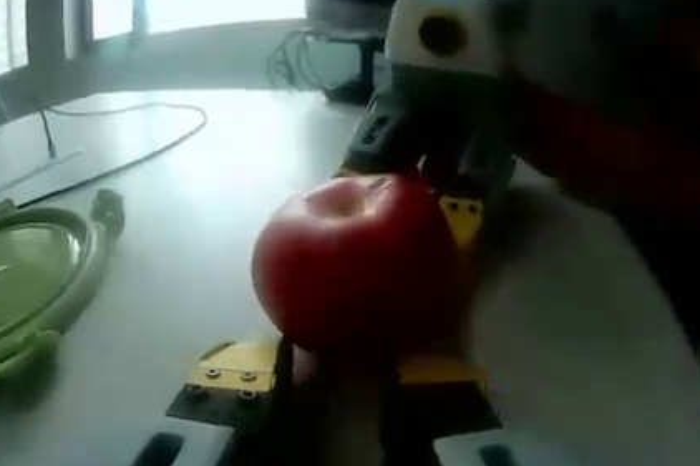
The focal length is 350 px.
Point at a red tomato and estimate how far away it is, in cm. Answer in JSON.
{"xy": [355, 257], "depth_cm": 9.6}
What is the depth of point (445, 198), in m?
0.160
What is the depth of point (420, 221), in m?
0.108
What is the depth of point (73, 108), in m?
0.697
